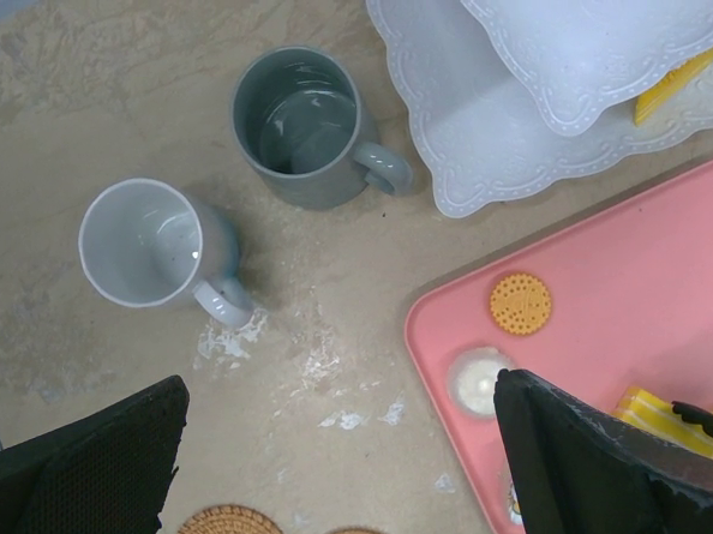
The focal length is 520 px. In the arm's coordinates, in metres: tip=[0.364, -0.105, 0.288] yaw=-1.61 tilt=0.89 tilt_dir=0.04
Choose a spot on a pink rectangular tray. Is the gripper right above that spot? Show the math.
Pink rectangular tray: pixel (695, 300)
Spot straight below the gripper: (395, 342)
Error right in the picture ≈ 0.234 m
Error up in the picture ≈ 0.035 m
Picture right, in the arm's axes = (cos(yaw), sin(yaw)) = (cos(-1.61), sin(-1.61)) = (-0.039, -0.999)
Picture up, in the arm's axes = (-sin(yaw), cos(yaw)) = (0.999, -0.039)
Move = error right × picture right + error up × picture up = 0.234 × (-0.039, -0.999) + 0.035 × (0.999, -0.039) = (0.026, -0.235) m
New position = tip + move = (0.364, -0.105) + (0.026, -0.235) = (0.390, -0.340) m
Length of the move = √(0.026² + (-0.235)²) = 0.236 m
Lined up (within 0.02 m)? 0.236 ≥ 0.02, so no
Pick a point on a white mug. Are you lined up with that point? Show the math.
White mug: pixel (157, 243)
Spot straight below the gripper: (395, 342)
Error right in the picture ≈ -0.196 m
Error up in the picture ≈ 0.080 m
Picture right, in the arm's axes = (cos(yaw), sin(yaw)) = (cos(-1.61), sin(-1.61)) = (-0.039, -0.999)
Picture up, in the arm's axes = (-sin(yaw), cos(yaw)) = (0.999, -0.039)
Move = error right × picture right + error up × picture up = -0.196 × (-0.039, -0.999) + 0.080 × (0.999, -0.039) = (0.088, 0.193) m
New position = tip + move = (0.364, -0.105) + (0.088, 0.193) = (0.452, 0.088) m
Length of the move = √(0.088² + 0.193²) = 0.212 m
Lined up (within 0.02 m)? 0.212 ≥ 0.02, so no
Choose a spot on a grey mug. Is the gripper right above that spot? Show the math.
Grey mug: pixel (306, 135)
Spot straight below the gripper: (395, 342)
Error right in the picture ≈ -0.073 m
Error up in the picture ≈ 0.167 m
Picture right, in the arm's axes = (cos(yaw), sin(yaw)) = (cos(-1.61), sin(-1.61)) = (-0.039, -0.999)
Picture up, in the arm's axes = (-sin(yaw), cos(yaw)) = (0.999, -0.039)
Move = error right × picture right + error up × picture up = -0.073 × (-0.039, -0.999) + 0.167 × (0.999, -0.039) = (0.170, 0.066) m
New position = tip + move = (0.364, -0.105) + (0.170, 0.066) = (0.534, -0.039) m
Length of the move = √(0.170² + 0.066²) = 0.182 m
Lined up (within 0.02 m)? 0.182 ≥ 0.02, so no
